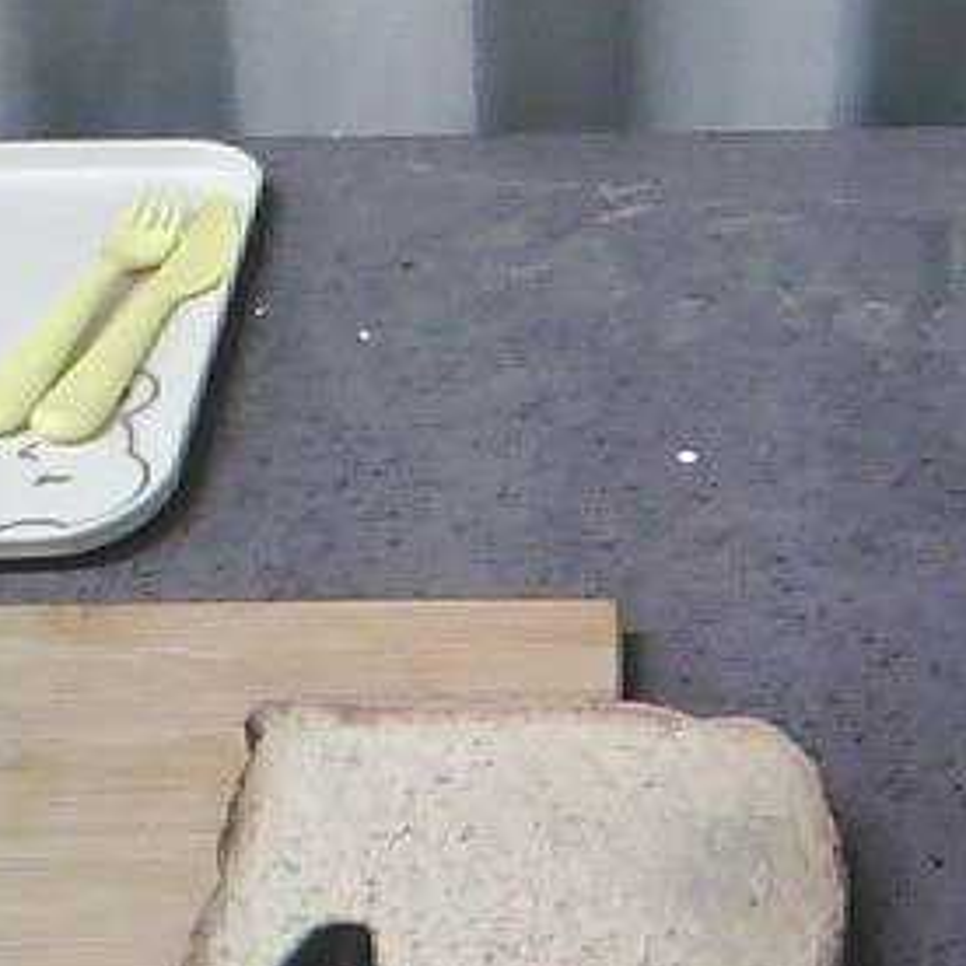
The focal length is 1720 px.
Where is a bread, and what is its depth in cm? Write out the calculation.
Pixel: (596, 887)
Edges: (204, 917), (845, 917)
Size in pixels = 845 - 204 = 641 px
Actual size ≈ 13.5 cm
Depth = focal length · actual size / size in pixels = 1720 · 13.5 / 641 = 36.2 cm
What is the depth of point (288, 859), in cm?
37.7
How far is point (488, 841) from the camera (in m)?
0.382
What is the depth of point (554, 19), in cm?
75.1
